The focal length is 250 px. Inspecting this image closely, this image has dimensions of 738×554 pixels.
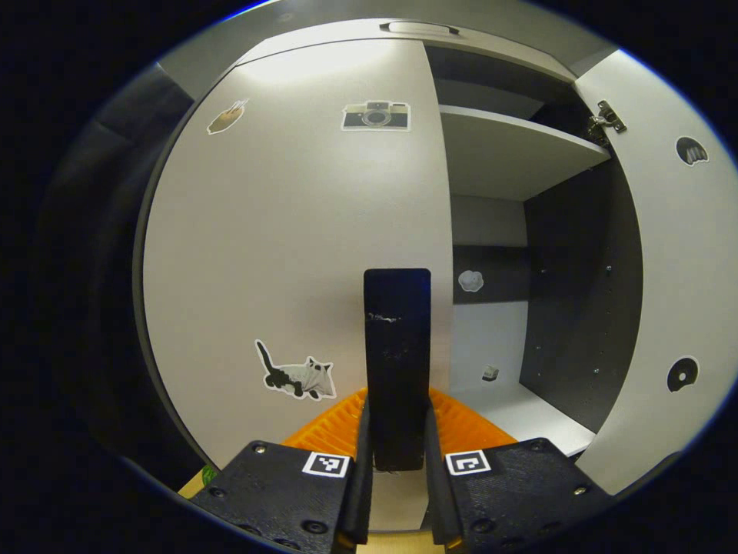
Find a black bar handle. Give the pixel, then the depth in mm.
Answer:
[396, 362], 102 mm

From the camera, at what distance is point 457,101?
29.9 centimetres

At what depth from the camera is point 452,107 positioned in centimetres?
17.8

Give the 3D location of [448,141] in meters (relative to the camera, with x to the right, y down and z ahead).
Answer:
(0.086, -0.177, 0.232)

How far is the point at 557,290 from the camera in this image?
0.317 metres

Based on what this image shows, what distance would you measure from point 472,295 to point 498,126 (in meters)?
0.338

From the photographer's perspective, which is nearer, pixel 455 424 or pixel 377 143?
pixel 455 424

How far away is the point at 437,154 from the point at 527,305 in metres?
0.417

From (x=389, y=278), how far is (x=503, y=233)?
1.346ft

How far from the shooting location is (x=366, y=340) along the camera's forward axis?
0.341 ft

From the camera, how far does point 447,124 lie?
0.641 ft

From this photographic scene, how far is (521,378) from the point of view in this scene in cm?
41.3

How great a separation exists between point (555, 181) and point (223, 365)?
482 mm

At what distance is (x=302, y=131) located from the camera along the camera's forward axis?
0.471ft

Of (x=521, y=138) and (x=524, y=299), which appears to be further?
(x=524, y=299)

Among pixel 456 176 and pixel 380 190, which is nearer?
pixel 380 190

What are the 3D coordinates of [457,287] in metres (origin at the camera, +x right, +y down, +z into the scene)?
(0.163, 0.022, 0.434)

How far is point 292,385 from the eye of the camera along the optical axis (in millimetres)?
141
